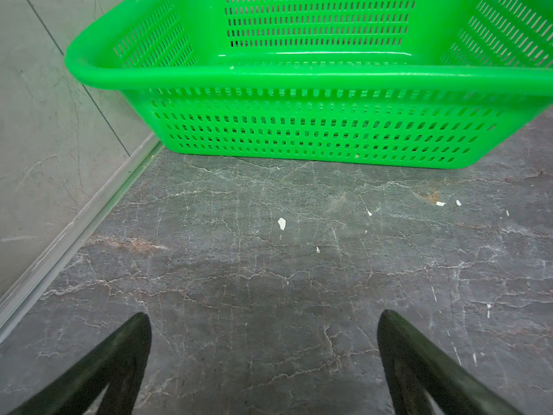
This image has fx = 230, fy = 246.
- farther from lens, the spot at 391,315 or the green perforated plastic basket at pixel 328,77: the green perforated plastic basket at pixel 328,77
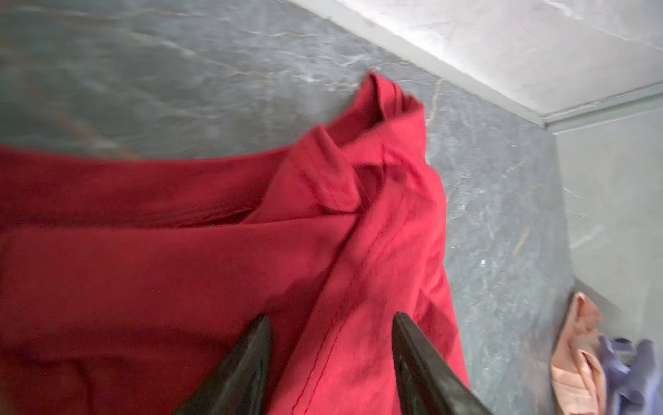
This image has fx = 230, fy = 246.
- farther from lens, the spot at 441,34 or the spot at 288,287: the spot at 441,34
